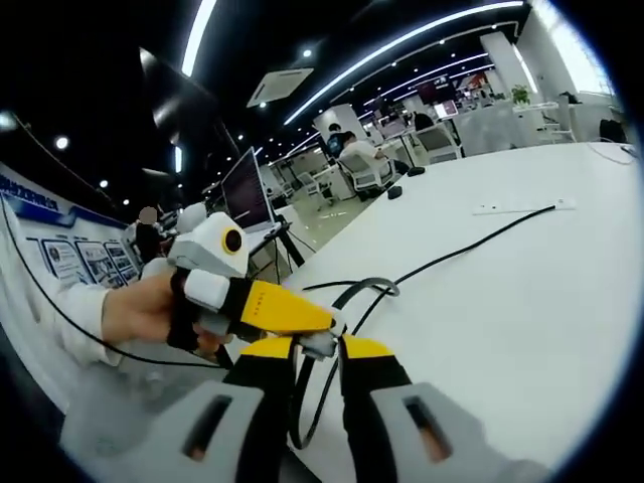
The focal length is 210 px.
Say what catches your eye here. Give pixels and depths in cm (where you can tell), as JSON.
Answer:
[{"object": "cable", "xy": [300, 390]}, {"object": "gland", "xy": [319, 345], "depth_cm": 10.9}]

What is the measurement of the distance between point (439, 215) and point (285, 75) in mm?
3449

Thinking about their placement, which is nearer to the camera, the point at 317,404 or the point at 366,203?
the point at 317,404

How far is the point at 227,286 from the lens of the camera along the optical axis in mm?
120

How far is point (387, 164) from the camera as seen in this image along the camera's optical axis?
242.7 cm

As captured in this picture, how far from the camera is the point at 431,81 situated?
209.0cm

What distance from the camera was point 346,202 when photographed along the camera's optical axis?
438.1 cm

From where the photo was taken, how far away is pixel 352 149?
234.4 centimetres

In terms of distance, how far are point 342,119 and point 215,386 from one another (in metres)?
6.475

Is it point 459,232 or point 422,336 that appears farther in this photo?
point 459,232

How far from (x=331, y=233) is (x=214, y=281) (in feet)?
10.409

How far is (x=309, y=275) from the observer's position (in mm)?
581

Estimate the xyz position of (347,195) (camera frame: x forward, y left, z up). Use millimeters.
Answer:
(4379, -562, 999)

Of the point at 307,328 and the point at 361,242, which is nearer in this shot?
the point at 307,328

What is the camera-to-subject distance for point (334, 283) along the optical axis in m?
0.477

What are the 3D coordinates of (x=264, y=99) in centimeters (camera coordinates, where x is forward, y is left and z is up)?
(303.4, 100.8, 255.2)

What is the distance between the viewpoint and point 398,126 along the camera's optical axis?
3112 millimetres

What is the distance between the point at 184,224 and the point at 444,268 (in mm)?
397
